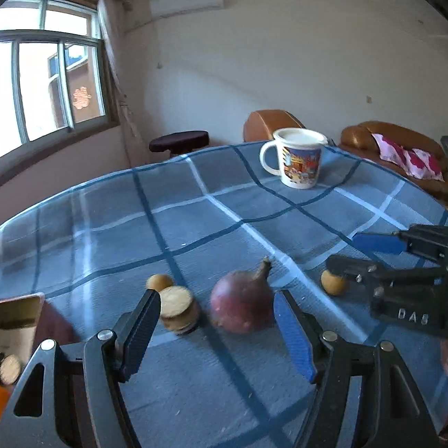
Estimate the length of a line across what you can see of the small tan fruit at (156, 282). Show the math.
True size ≈ 2.4 cm
Edges: (147, 288), (170, 276)
Apparent size = √((170 - 147)² + (288 - 276)²) = 26 px
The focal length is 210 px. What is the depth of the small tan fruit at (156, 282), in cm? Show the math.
Distance from the camera = focal length × true size / apparent size = 210 × 2.4 / 26 = 19.4 cm
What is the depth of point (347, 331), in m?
0.14
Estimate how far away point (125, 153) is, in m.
2.13
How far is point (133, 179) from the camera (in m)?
0.35
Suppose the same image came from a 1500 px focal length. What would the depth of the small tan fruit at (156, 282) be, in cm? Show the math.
Distance from the camera = focal length × true size / apparent size = 1500 × 2.4 / 26 = 138.5 cm
